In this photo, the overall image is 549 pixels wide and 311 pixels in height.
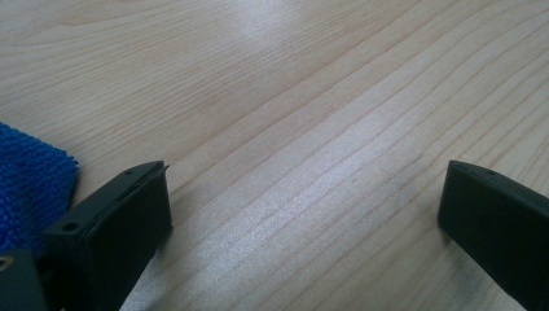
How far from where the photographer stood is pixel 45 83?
12.3 cm

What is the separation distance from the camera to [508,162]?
0.105 m

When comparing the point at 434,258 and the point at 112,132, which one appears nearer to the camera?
the point at 434,258

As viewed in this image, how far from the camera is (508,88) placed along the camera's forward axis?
0.121 meters

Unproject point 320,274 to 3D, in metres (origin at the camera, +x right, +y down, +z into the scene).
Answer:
(0.015, 0.038, 0.088)

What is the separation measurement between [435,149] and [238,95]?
0.082 metres

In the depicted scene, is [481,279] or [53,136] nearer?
[481,279]

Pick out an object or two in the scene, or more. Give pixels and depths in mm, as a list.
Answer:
- blue cloth (29, 180): 84 mm

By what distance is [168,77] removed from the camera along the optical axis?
12.4cm

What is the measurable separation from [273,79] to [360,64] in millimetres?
40

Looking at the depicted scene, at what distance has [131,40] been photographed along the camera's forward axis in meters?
0.135

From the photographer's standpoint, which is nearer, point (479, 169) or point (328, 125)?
point (479, 169)

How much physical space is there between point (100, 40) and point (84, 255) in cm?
12.1

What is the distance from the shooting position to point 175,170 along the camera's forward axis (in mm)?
104

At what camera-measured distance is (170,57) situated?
0.129m

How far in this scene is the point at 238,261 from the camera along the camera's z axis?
0.090 metres

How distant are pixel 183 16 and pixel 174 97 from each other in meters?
0.052

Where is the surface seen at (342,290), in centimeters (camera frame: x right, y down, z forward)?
(2.1, 4.2, 8.6)
